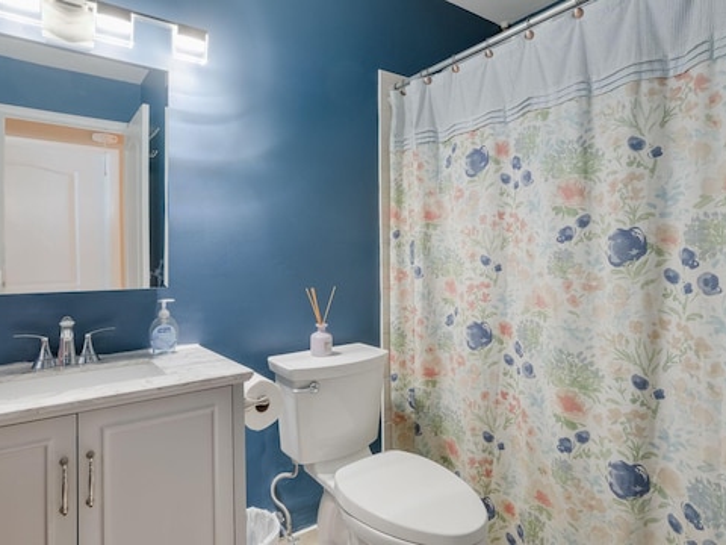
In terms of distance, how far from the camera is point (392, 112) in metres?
1.99

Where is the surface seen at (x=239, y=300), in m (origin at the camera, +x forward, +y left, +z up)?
(1.59, 0.47, -0.11)

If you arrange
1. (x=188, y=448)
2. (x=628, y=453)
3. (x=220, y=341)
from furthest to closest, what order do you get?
1. (x=220, y=341)
2. (x=628, y=453)
3. (x=188, y=448)

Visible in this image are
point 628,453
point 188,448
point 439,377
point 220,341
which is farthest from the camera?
point 439,377

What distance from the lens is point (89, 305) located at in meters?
1.30

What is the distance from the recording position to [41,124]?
47.7 inches

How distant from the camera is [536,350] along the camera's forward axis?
4.89 ft

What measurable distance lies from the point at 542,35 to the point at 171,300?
151 centimetres

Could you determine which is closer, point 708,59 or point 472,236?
point 708,59

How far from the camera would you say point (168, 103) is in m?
1.42

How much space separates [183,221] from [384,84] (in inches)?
44.8

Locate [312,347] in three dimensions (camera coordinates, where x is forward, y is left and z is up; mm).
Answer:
(1675, 203, -293)

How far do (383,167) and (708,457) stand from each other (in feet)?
4.94

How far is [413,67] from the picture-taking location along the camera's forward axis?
2.12 m

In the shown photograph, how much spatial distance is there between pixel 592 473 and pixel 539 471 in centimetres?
19

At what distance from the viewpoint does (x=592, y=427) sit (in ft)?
4.42

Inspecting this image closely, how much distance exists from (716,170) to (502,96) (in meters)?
0.70

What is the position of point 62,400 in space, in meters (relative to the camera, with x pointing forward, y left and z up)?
(0.88, 0.65, -0.28)

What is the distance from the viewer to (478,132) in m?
1.66

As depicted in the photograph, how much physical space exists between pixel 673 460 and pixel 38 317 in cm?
183

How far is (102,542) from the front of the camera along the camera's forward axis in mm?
951

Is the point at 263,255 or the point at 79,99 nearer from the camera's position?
the point at 79,99

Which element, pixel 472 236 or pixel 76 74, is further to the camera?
pixel 472 236
